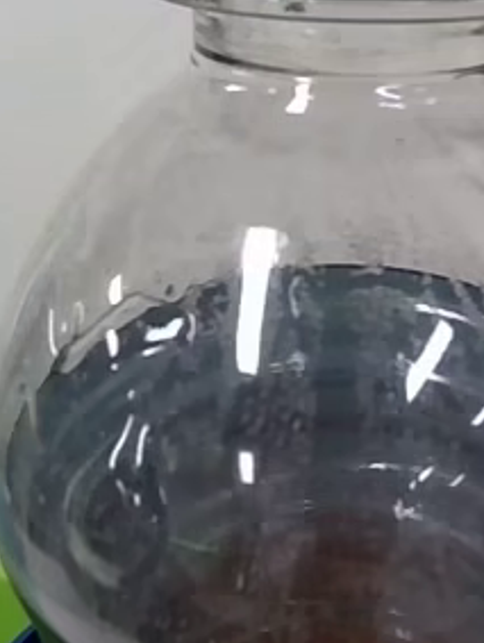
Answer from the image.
Question: Camera-wise, point (17, 214) or point (107, 48), which is closer? Return JSON.
Answer: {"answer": "point (107, 48)"}

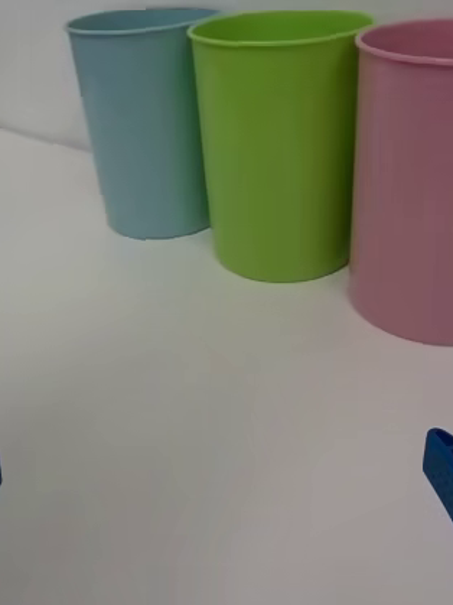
Question: Camera-wise, point (355, 129) or point (80, 0), which is closer? Return JSON.
Answer: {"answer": "point (355, 129)"}

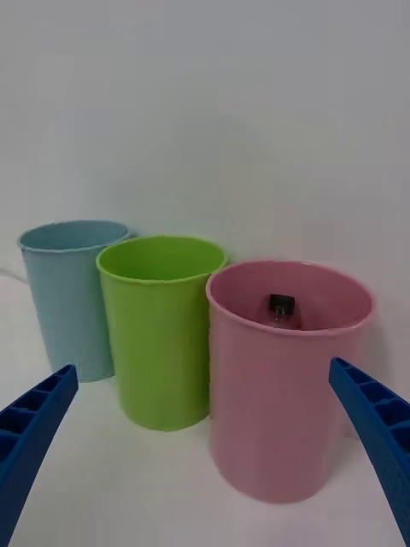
Question: Camera-wise, point (44, 486) or point (95, 214), which is closer? Return JSON.
Answer: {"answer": "point (44, 486)"}

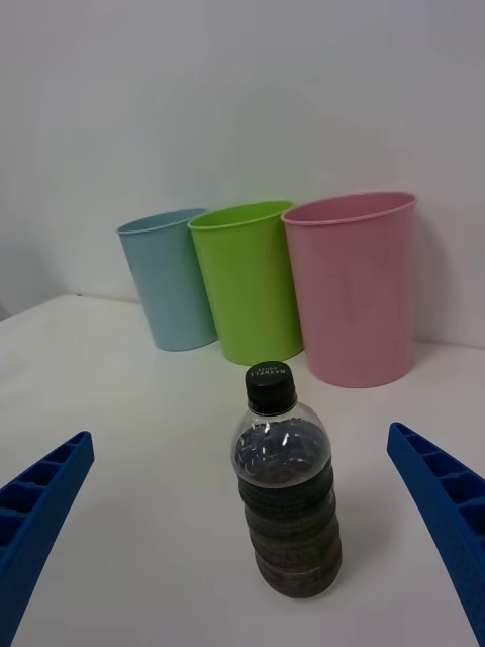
Question: Camera-wise, point (211, 534) or point (131, 301), which is closer? Return JSON.
Answer: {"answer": "point (211, 534)"}

